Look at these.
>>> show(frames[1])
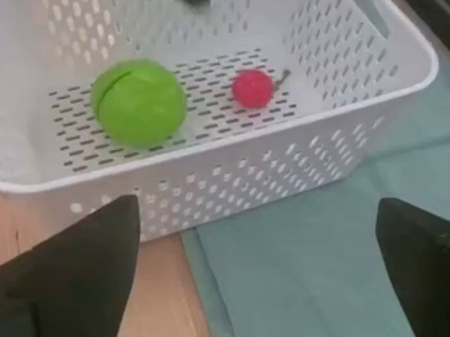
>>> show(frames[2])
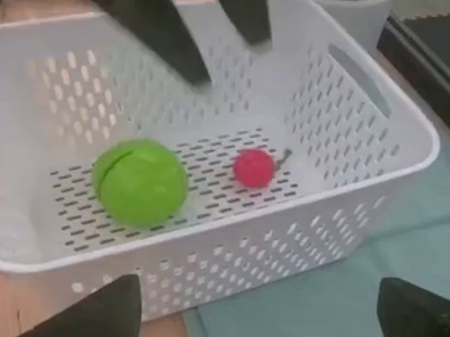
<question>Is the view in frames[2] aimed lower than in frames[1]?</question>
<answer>No</answer>
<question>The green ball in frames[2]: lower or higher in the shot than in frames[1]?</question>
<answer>Lower</answer>
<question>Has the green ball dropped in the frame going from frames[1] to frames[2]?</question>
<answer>Yes</answer>
